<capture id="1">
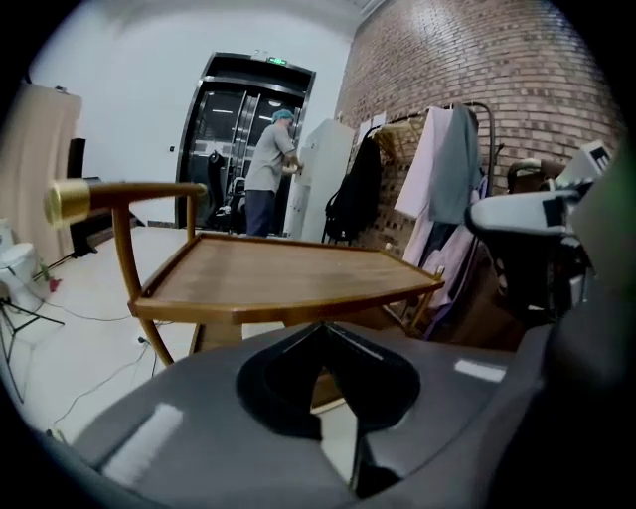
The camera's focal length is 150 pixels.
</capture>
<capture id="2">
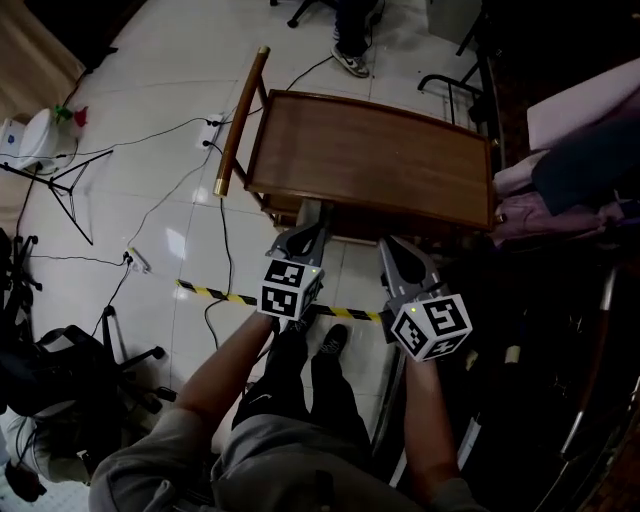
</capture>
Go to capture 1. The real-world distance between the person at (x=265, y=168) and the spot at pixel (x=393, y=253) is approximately 49.3 inches.
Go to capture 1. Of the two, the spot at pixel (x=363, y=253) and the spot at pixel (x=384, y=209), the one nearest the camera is the spot at pixel (x=363, y=253).
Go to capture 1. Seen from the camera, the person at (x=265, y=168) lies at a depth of 43.9 inches.
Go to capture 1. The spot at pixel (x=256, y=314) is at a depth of 6.0 inches.
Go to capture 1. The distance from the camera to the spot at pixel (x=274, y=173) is 46.1 inches.
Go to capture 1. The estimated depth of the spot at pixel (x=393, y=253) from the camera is 45.0 inches.
